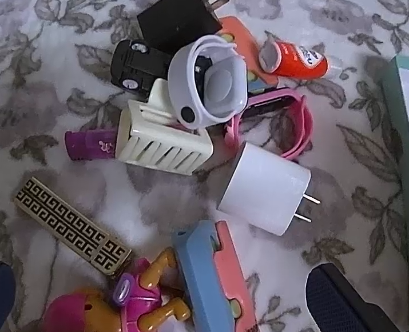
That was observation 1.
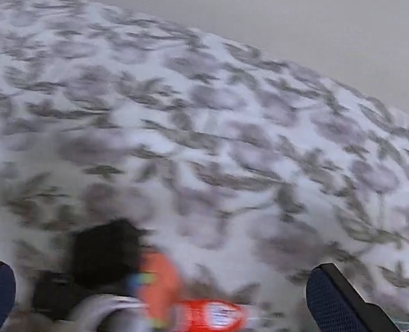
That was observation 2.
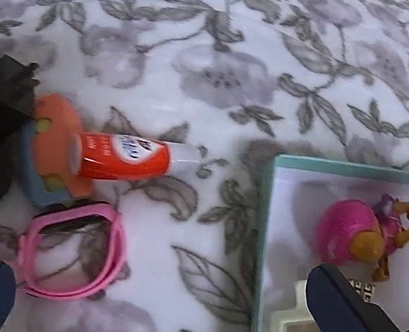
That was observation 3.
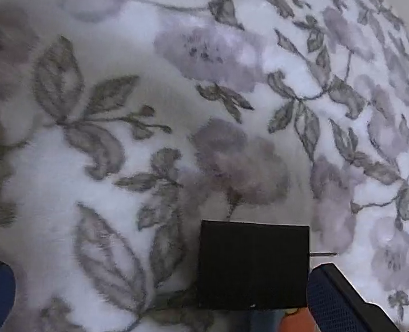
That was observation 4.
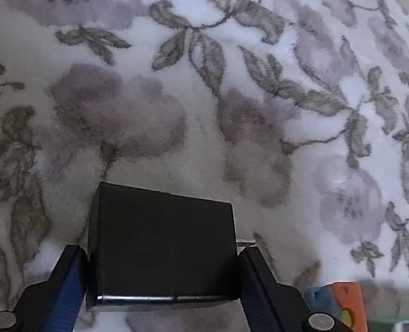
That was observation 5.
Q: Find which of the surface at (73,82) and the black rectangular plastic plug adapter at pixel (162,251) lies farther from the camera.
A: The surface at (73,82)
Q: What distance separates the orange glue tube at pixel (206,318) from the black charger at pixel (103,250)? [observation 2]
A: Roughly 8.7 cm
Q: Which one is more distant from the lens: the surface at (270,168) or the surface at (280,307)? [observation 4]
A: The surface at (270,168)
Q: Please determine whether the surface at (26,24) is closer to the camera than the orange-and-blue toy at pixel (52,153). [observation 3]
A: Nope
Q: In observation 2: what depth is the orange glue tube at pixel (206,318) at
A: Roughly 22.3 cm
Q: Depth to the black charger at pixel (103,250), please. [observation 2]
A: Roughly 23.8 cm
